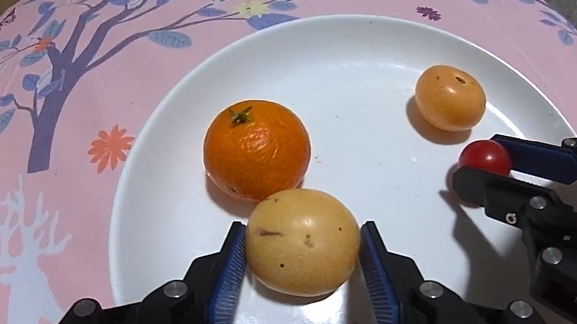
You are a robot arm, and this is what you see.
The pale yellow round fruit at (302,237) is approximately 0.04m in width.
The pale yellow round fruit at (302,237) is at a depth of 0.10m.
